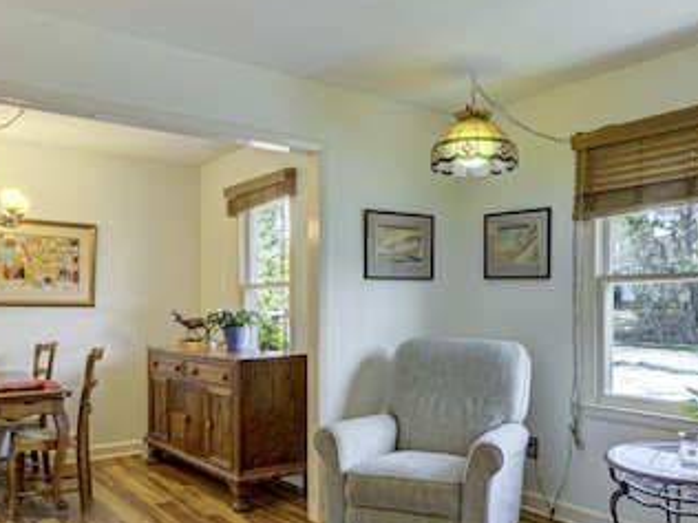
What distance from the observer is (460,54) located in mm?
3237

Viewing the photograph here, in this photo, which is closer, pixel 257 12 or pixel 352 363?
pixel 257 12

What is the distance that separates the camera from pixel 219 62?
3438 mm

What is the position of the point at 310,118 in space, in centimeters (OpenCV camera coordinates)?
(-19, -76, 369)

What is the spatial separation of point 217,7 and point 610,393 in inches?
102

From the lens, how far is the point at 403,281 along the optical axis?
3.96m

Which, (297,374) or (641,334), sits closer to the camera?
(641,334)

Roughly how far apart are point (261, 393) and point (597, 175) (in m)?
2.34

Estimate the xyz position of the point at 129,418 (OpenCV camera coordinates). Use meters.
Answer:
(-1.76, 1.30, 5.44)

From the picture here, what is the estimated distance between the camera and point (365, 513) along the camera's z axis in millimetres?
2917

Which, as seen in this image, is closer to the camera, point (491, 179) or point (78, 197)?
point (491, 179)

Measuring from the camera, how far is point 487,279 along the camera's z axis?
13.1ft

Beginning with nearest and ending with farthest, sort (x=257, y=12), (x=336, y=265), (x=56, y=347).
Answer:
(x=257, y=12) < (x=336, y=265) < (x=56, y=347)

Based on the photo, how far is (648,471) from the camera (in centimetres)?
219

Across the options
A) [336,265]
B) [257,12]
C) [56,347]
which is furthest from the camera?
[56,347]

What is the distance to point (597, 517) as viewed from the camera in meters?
3.20

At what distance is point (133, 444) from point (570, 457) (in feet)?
11.9

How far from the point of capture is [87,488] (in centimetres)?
400

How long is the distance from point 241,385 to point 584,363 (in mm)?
2020

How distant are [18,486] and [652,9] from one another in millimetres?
4368

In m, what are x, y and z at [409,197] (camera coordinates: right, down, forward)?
(0.39, -0.38, 4.02)

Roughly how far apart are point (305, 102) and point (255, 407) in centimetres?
181

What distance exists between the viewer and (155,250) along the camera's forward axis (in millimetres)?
5683
